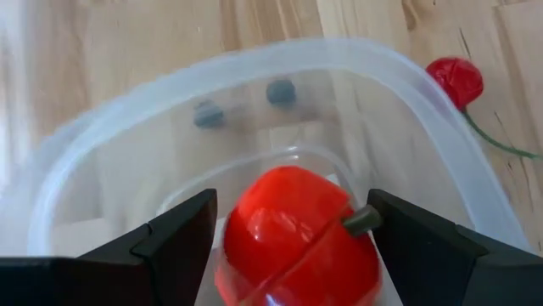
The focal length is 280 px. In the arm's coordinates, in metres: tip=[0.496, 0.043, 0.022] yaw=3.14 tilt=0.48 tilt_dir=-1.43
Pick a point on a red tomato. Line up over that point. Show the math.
Red tomato: at (296, 234)
Where the gripper would land: (299, 203)
Error right in the picture ≈ -0.002 m
Error up in the picture ≈ -0.008 m
Picture right, in the arm's axes = (cos(yaw), sin(yaw)) = (cos(3.14), sin(3.14)) = (-1.000, 0.002)
Picture up, in the arm's axes = (-sin(yaw), cos(yaw)) = (-0.002, -1.000)
Move = error right × picture right + error up × picture up = -0.002 × (-1.000, 0.002) + (-0.008) × (-0.002, -1.000) = (0.002, 0.008) m
Target = tip + move = (0.496, 0.043) + (0.002, 0.008) = (0.498, 0.051) m
Length of the move = √(0.002² + 0.008²) = 0.008 m
Already lined up (within 0.02 m)? 0.008 < 0.02, so yes
